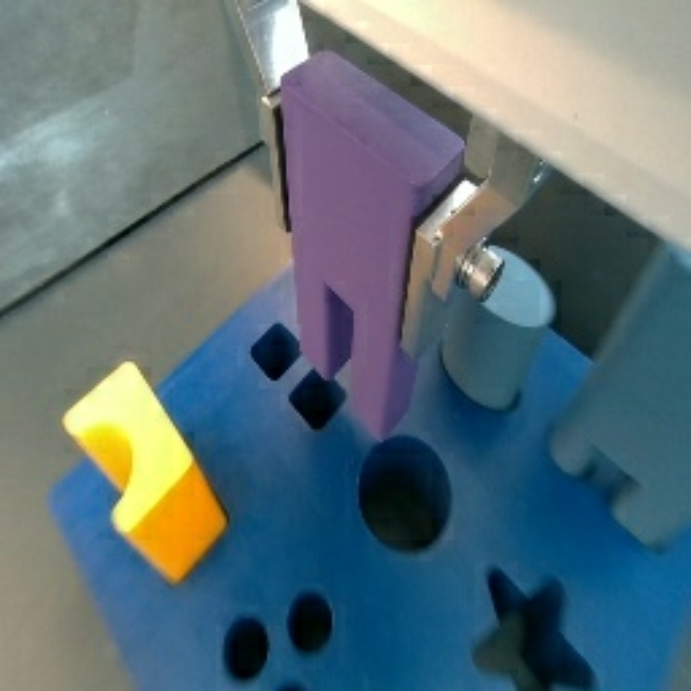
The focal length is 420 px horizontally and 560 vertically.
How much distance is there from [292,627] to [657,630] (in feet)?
0.480

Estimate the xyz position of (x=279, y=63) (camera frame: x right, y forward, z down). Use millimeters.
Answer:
(-17, 125, -63)

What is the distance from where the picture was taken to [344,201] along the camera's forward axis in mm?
122

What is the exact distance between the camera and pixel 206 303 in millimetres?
314

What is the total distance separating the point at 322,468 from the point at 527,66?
0.158 meters

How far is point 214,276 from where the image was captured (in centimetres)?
32.6

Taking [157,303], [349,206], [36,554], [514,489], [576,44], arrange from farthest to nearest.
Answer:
[157,303] > [36,554] > [514,489] > [349,206] > [576,44]

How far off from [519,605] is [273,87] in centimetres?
18.1

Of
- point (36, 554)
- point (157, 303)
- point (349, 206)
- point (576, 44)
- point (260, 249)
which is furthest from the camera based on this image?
point (260, 249)

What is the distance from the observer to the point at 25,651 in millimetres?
213

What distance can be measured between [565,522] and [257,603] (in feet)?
0.448

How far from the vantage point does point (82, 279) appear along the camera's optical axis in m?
0.328

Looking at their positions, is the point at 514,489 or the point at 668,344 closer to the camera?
the point at 668,344

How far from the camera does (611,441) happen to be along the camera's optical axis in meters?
0.167

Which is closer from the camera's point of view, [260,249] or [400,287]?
[400,287]

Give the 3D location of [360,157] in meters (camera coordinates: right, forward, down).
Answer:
(0.006, 0.109, -0.037)

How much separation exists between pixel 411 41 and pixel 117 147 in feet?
1.105

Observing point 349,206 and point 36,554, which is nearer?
point 349,206

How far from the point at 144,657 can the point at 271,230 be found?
0.803 ft

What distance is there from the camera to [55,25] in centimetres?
32.6

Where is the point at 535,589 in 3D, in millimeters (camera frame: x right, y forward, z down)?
(83, 174, 77)

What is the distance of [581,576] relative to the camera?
0.575ft

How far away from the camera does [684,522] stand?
0.159 meters
